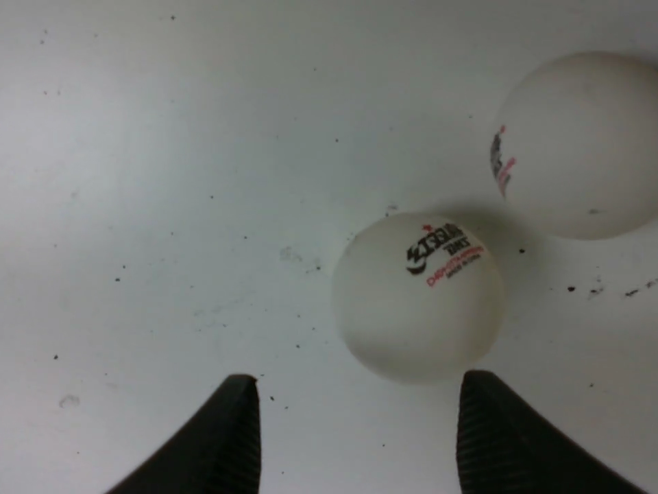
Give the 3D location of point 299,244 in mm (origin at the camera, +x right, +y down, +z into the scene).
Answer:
(-8, -1, 167)

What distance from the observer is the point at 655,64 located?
5.88 inches

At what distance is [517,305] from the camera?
0.533 ft

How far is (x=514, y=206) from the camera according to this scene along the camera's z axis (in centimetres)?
13.3

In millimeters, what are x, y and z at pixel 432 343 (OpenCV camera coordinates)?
(22, 21, 132)

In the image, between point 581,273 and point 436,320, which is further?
point 581,273

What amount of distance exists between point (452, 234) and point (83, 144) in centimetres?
10.2

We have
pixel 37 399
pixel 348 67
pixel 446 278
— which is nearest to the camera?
pixel 446 278

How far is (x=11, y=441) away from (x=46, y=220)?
69mm

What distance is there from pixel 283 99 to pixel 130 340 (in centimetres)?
8.0

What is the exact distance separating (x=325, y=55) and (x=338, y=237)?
0.152ft

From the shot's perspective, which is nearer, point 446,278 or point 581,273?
point 446,278

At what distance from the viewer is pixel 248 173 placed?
165 millimetres

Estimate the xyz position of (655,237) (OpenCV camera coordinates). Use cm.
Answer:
(8.2, -0.2, 15.6)

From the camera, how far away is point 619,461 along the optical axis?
6.54 inches

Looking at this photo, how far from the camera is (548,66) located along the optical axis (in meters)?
0.131

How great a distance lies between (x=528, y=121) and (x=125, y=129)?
0.103 m

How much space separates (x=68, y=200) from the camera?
0.172 meters

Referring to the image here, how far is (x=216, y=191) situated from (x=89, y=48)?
4.9 cm

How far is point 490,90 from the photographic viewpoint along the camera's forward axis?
0.155 m

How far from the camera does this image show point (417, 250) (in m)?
0.131

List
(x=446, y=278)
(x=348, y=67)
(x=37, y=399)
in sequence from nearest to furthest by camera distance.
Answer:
(x=446, y=278), (x=348, y=67), (x=37, y=399)

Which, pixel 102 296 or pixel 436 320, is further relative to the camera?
pixel 102 296
